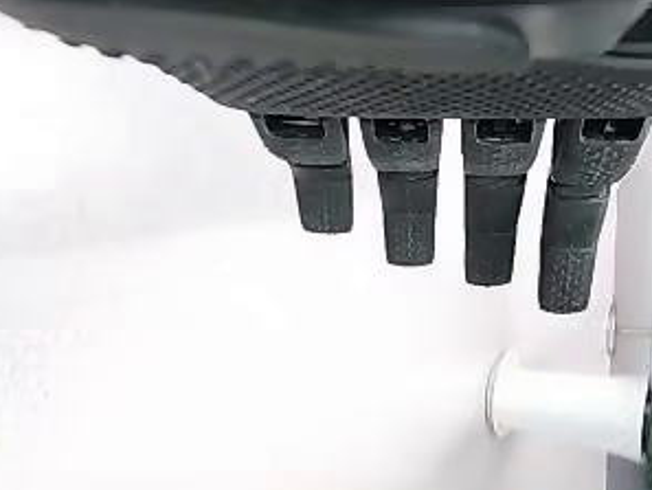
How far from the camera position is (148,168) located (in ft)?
2.944

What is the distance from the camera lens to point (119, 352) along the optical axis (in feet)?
2.795

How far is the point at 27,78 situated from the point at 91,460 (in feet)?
1.390

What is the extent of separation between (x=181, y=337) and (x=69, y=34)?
887 millimetres

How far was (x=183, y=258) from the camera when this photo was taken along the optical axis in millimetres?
938

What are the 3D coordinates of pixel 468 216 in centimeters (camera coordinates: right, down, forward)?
(3.4, -0.7, 15.6)

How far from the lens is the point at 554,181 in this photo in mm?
138

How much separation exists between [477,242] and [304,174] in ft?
0.150

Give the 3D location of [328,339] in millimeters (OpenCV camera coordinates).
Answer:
(7, 170, 1201)

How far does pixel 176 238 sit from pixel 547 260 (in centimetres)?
81.0

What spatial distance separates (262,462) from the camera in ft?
3.448

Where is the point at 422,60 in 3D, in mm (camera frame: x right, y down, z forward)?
(10, -18, 65)

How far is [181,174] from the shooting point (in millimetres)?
938

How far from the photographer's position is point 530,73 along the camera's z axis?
7.7 centimetres

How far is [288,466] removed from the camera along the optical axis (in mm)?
1103

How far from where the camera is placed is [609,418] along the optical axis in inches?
61.04

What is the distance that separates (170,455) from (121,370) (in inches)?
5.61
